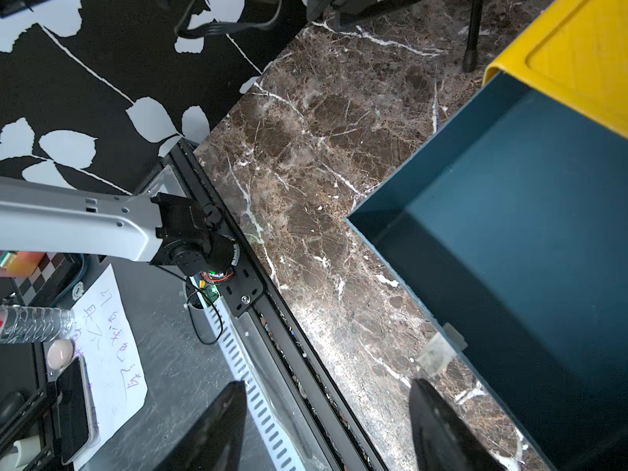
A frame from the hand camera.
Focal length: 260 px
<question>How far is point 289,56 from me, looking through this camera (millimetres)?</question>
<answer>540</answer>
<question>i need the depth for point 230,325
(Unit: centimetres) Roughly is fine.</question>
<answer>43</answer>
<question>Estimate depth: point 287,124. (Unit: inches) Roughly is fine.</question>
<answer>20</answer>
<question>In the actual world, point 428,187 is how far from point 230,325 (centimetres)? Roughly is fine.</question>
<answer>36</answer>
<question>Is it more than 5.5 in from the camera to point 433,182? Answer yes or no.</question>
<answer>Yes.</answer>
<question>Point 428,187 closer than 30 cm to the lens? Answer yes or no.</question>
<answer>Yes.</answer>
